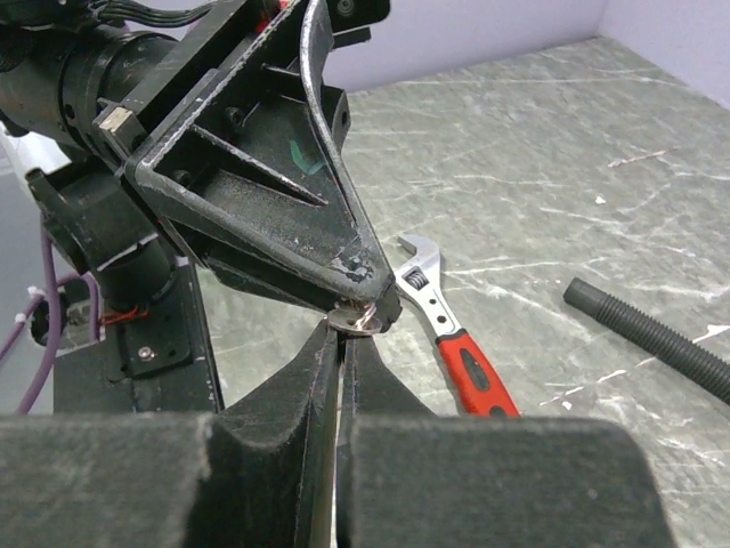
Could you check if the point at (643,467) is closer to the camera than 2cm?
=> no
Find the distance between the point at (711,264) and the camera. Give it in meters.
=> About 0.480m from the camera.
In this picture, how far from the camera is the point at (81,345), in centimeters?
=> It's roughly 43.6cm from the lens.
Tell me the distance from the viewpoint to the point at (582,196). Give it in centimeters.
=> 54.8cm.
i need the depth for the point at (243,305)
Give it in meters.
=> Roughly 0.466m.
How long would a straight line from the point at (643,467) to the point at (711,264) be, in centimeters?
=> Looks like 55.0cm.
